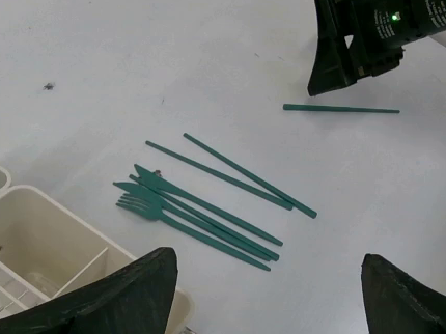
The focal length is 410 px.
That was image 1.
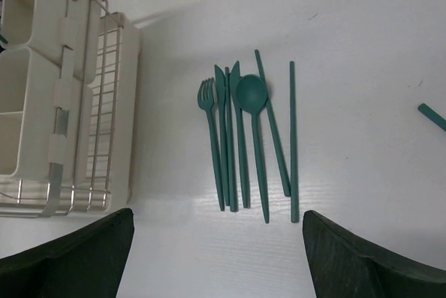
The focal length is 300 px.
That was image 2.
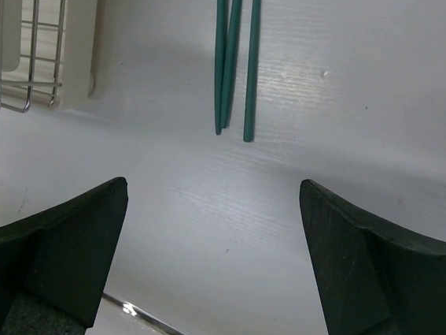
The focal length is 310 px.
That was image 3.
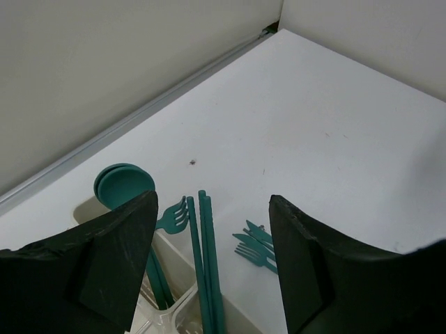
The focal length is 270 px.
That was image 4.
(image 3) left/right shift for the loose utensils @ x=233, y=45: right: 0.013 metres
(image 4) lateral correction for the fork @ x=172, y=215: left: 0.035 metres
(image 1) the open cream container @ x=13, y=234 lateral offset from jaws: left: 0.161 metres
